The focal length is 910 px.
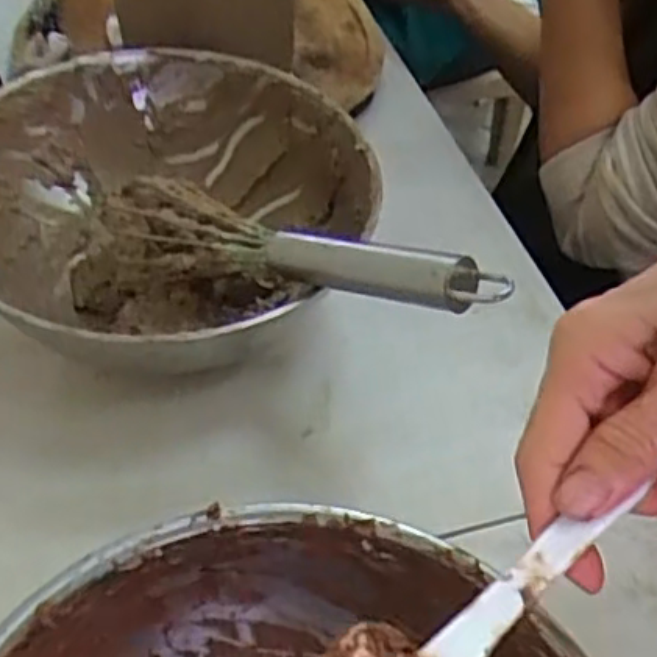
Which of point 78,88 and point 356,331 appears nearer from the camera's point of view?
point 356,331

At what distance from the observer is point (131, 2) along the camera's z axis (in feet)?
2.470

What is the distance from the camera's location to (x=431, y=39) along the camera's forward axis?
1.242 meters

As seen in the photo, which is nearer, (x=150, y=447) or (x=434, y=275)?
(x=434, y=275)

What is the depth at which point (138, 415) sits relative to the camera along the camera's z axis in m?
0.522

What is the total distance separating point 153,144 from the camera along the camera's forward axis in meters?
0.651

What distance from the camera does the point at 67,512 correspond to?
47.9cm

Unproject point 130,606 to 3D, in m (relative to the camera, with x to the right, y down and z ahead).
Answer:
(-0.081, 0.113, 0.369)

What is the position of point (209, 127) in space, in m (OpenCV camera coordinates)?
(-0.082, -0.140, 0.643)

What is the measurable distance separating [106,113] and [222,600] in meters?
0.379

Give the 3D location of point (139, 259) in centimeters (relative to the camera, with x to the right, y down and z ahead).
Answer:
(-10.9, -3.9, 53.2)

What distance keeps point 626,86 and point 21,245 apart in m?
0.447

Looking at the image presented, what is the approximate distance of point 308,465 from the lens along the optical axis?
0.509m

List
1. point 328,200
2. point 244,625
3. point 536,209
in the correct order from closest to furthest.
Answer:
point 244,625
point 328,200
point 536,209

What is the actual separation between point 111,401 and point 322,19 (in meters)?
0.540

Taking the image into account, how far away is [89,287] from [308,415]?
0.172m

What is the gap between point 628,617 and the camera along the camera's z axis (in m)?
0.450

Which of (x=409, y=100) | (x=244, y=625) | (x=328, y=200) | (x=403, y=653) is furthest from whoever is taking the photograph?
(x=409, y=100)

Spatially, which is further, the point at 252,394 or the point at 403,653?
the point at 252,394

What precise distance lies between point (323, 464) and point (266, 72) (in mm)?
267

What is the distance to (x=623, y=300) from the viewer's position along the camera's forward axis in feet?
0.896

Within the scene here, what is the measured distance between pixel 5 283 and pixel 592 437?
397 millimetres

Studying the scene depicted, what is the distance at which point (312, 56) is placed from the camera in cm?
80.6
